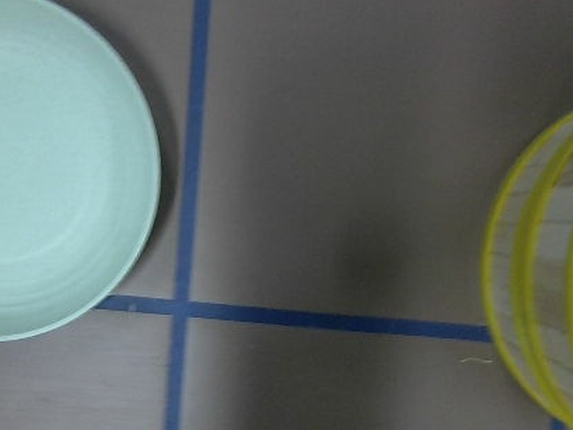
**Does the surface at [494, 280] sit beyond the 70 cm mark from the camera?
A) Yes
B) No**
B) No

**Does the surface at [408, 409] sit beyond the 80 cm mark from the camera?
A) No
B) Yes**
A) No

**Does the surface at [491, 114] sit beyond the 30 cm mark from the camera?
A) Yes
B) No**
A) Yes

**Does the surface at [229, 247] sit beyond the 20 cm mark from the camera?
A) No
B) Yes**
B) Yes

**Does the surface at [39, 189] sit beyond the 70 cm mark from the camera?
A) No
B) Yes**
A) No

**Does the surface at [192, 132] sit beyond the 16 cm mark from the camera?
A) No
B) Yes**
B) Yes

